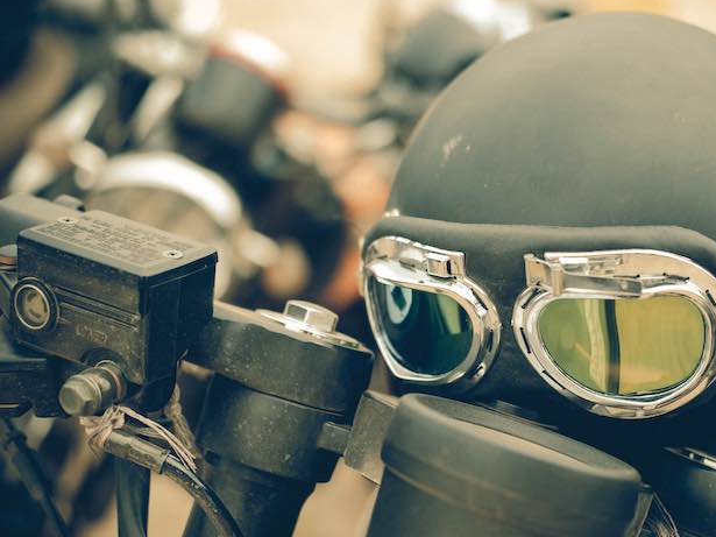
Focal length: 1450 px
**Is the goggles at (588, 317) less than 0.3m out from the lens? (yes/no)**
No.

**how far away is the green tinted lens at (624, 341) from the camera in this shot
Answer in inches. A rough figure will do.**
Depth: 28in.

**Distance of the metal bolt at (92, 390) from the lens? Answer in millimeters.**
Its depth is about 665mm.

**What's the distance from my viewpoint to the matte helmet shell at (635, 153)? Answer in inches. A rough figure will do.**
Approximately 29in.

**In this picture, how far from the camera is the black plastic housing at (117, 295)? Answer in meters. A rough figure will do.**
It's about 0.67m away.

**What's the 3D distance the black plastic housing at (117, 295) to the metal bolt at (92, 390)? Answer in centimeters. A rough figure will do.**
I'd say 5cm.

